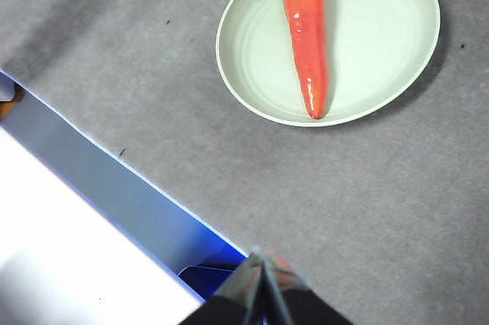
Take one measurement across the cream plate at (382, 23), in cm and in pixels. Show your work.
True size ≈ 18.8 cm
Opposite edges: (216, 54), (431, 54)
Size in pixels = 431 − 216 = 215 px
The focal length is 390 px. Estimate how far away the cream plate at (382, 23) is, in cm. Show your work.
Depth = focal length × true size / size in pixels = 390 × 18.8 / 215 = 34.1 cm
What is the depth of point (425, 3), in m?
0.335
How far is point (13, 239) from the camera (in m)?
0.379
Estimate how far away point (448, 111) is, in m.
0.320
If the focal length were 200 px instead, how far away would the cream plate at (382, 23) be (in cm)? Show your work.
Depth = focal length × true size / size in pixels = 200 × 18.8 / 215 = 17.5 cm
